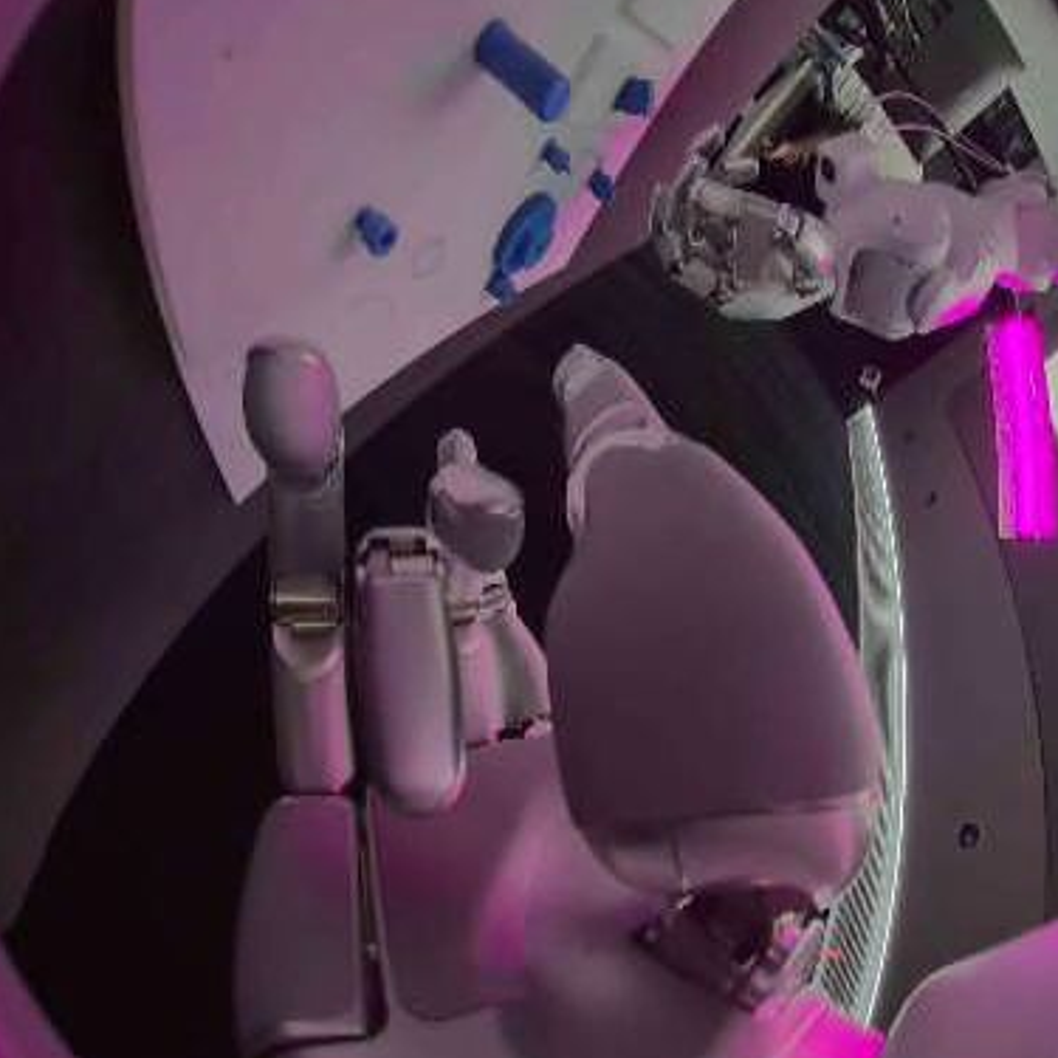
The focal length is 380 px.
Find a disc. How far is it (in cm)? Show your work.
Position in the image: (529, 241)
Opposite edges: (510, 269), (546, 196)
Apparent size = √((546 - 510)² + (269 - 196)²) = 81 px
True size ≈ 5.2 cm
Depth = focal length · true size / apparent size = 380 · 5.2 / 81 = 24.4 cm
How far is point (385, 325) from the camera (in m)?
0.202
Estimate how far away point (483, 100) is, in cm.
12.4
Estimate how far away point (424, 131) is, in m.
0.113
